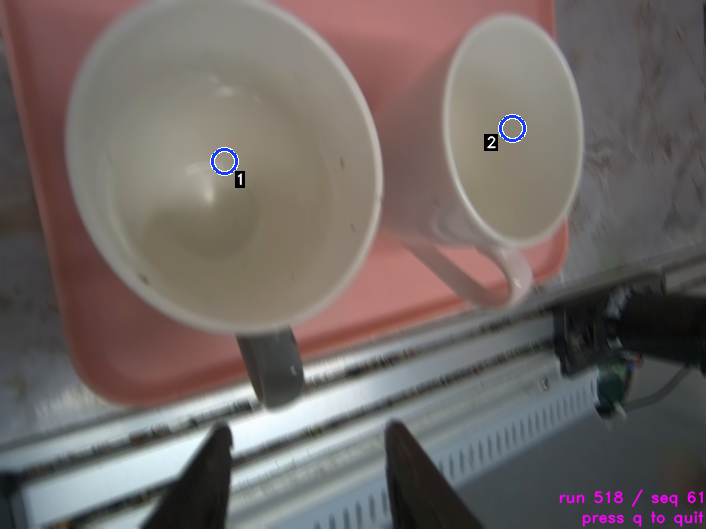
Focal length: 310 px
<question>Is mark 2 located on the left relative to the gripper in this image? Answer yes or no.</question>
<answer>no</answer>
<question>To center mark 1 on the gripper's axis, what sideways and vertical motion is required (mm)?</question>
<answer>left: 41 mm, up: 61 mm</answer>
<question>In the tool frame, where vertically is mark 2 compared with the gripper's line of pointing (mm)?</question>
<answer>up: 74 mm</answer>
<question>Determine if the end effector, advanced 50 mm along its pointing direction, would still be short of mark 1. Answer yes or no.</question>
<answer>yes</answer>
